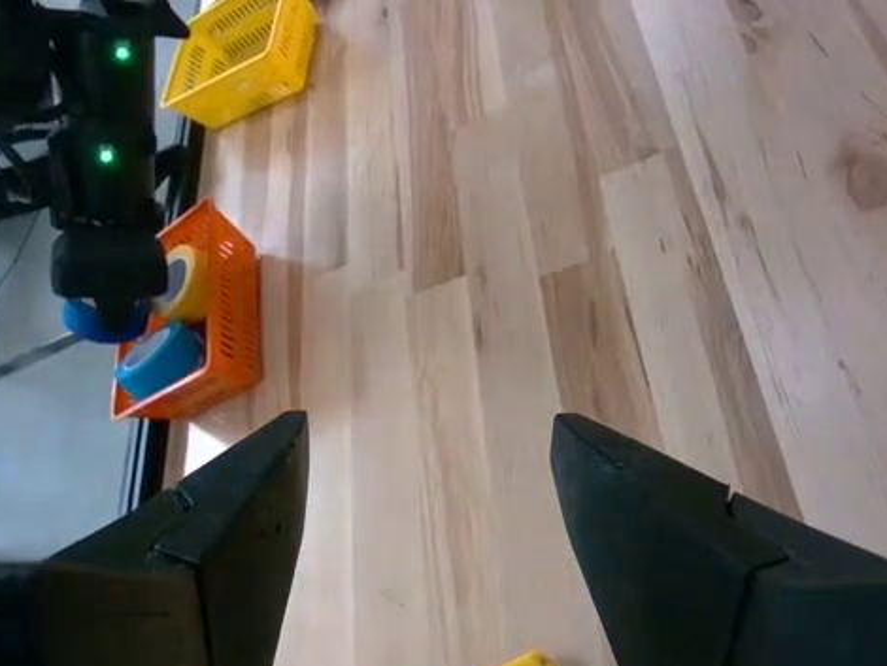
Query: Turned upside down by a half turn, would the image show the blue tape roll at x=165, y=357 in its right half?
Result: Yes.
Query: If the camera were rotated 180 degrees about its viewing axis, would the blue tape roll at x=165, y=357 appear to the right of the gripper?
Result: Yes.
